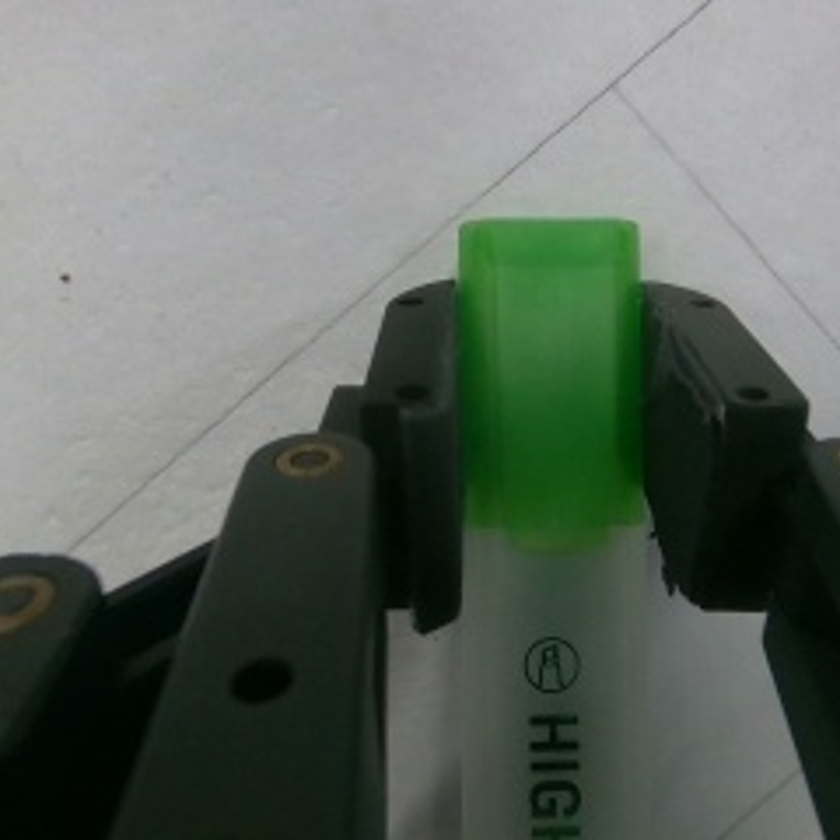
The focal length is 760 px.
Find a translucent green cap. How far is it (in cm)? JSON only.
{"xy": [551, 285], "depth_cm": 9.5}
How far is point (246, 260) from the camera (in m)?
0.11
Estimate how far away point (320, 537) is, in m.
0.07
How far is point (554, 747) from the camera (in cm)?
9.6
